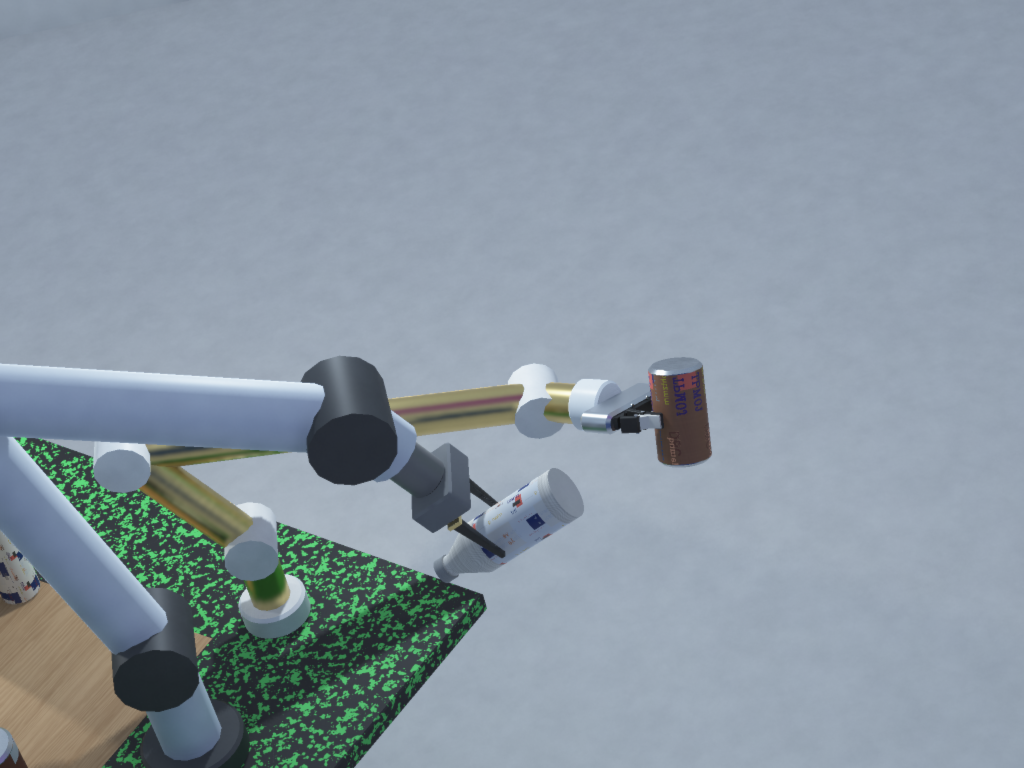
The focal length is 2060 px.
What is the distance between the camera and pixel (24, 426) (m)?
2.09
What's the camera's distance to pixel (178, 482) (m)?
2.45
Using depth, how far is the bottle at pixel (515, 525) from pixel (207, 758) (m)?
0.47
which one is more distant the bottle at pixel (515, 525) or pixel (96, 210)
pixel (96, 210)
